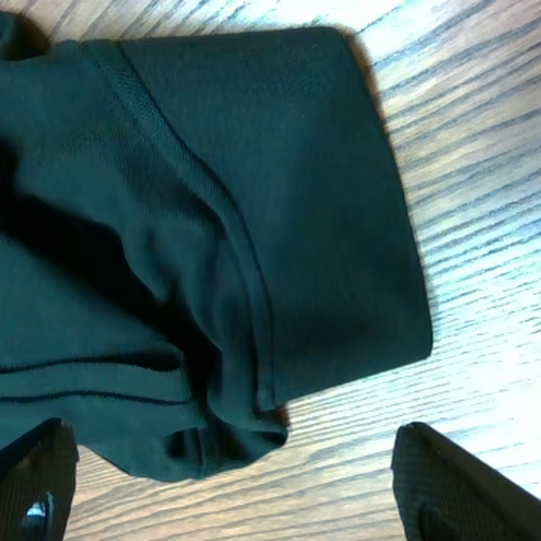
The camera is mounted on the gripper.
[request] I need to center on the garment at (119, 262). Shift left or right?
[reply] Left.
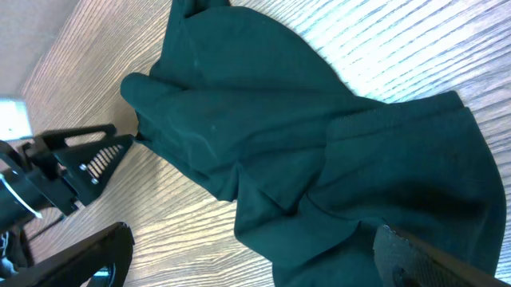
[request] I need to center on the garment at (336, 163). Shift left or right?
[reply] Right.
